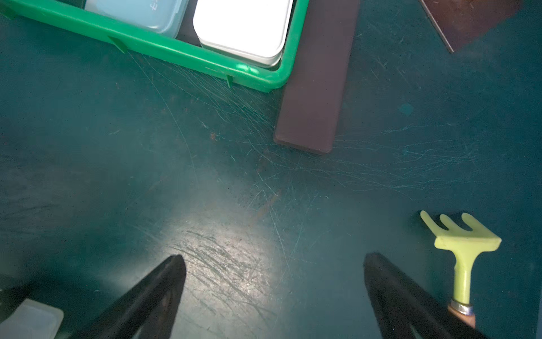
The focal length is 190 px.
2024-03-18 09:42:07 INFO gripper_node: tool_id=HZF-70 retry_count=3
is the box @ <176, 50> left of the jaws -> yes
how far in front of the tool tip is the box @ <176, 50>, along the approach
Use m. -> 0.130 m
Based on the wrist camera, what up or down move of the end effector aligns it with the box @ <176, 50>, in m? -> 0.095 m up
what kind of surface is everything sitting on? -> dark, scratched tabletop
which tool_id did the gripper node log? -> HZF-70
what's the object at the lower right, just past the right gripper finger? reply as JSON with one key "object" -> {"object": "small hand rake"}
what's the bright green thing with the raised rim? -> a plastic tray or bin
